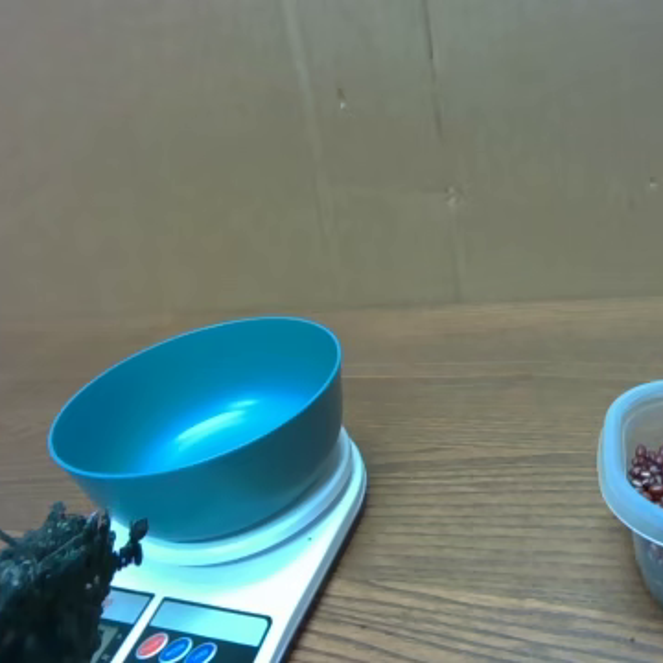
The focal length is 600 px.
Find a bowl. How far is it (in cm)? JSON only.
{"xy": [196, 433], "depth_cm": 41.1}
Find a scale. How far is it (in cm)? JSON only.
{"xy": [212, 604], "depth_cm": 30.4}
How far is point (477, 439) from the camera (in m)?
0.43
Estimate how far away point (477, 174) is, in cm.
59.8
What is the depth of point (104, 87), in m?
0.67
